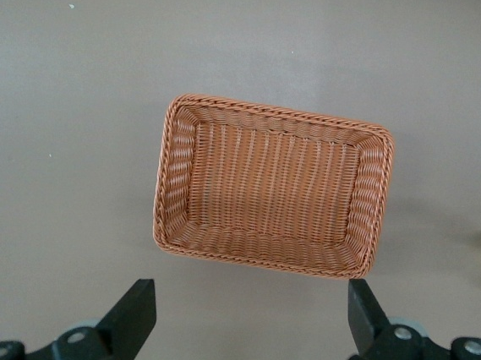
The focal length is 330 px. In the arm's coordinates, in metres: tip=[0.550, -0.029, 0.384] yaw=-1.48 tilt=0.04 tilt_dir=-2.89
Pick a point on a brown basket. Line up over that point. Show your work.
Brown basket: at (265, 186)
Going straight down, the gripper lands at: (265, 169)
Error right in the picture ~ -0.001 m
Error up in the picture ~ -0.028 m
Picture right, in the arm's axes = (cos(yaw), sin(yaw)) = (cos(-1.48), sin(-1.48)) = (0.091, -0.996)
Picture up, in the arm's axes = (-sin(yaw), cos(yaw)) = (0.996, 0.091)
Move = error right * picture right + error up * picture up = -0.001 * (0.091, -0.996) + (-0.028) * (0.996, 0.091) = (-0.028, -0.002) m
Goal = tip + move = (0.550, -0.029) + (-0.028, -0.002) = (0.522, -0.031) m
Length of the move = sqrt((-0.028)**2 + (-0.002)**2) = 0.028 m
Lined up already (within 0.02 m)? 0.028 >= 0.02, so no
